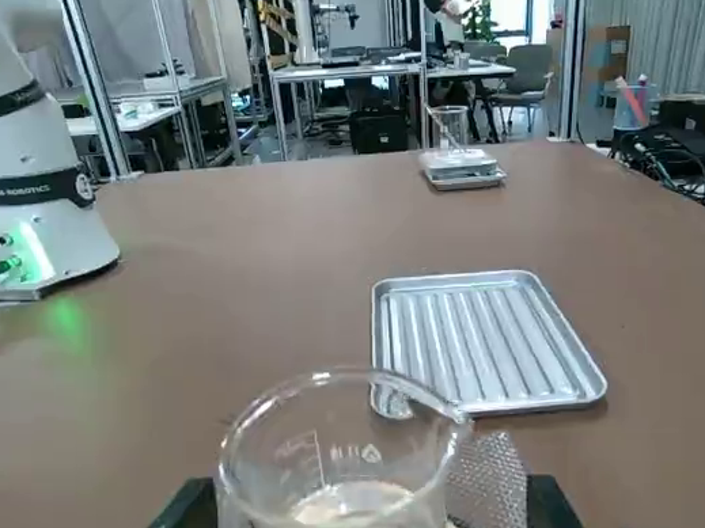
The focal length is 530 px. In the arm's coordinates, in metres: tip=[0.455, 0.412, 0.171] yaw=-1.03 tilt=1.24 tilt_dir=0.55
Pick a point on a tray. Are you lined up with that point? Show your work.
Tray: pixel (486, 338)
Going straight down, the gripper lands at: (380, 519)
Offset right in the picture ≈ 0.081 m
Offset up in the picture ≈ 0.334 m
Picture right, in the arm's axes = (cos(yaw), sin(yaw)) = (cos(-1.03), sin(-1.03)) = (0.515, -0.857)
Picture up, in the arm's axes = (-sin(yaw), cos(yaw)) = (0.857, 0.515)
Move = offset right * picture right + offset up * picture up = 0.081 * (0.515, -0.857) + 0.334 * (0.857, 0.515) = (0.328, 0.103) m
New position = tip + move = (0.455, 0.412) + (0.328, 0.103) = (0.783, 0.515) m
Length of the move = sqrt(0.328^2 + 0.103^2) = 0.344 m
Lined up (within 0.02 m)? 0.344 >= 0.02, so no
